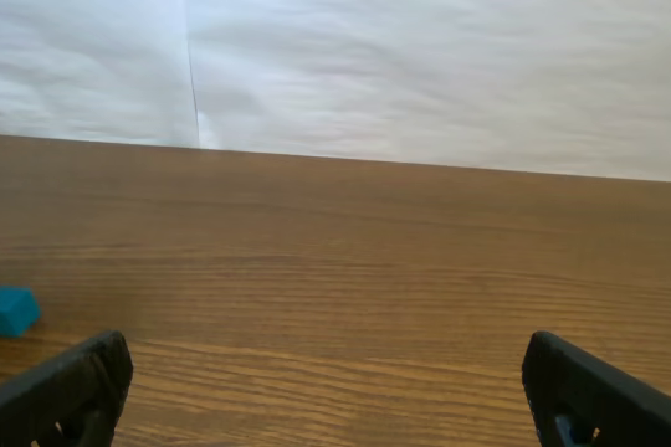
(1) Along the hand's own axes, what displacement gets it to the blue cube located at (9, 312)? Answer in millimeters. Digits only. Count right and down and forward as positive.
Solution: -241, 125, 159
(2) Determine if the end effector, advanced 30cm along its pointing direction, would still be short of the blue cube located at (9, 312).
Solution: no
